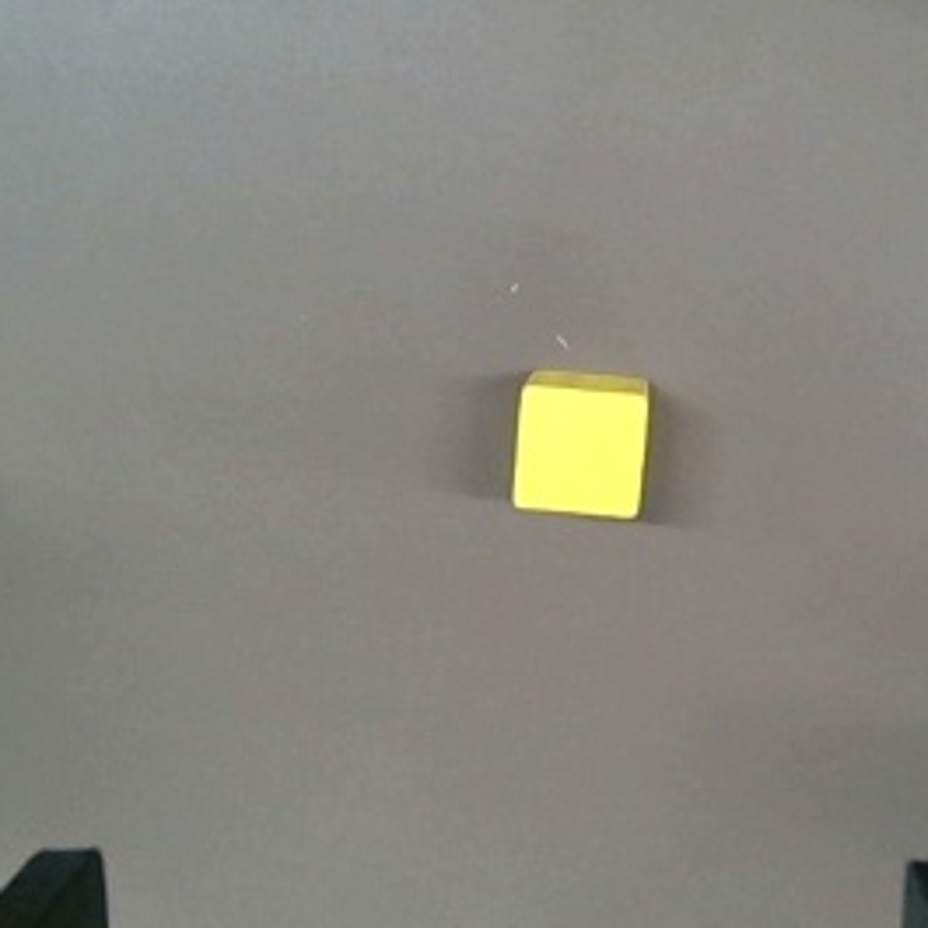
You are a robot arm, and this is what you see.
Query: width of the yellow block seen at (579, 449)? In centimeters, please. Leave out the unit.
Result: 4.9
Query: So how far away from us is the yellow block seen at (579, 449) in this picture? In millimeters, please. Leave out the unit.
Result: 529
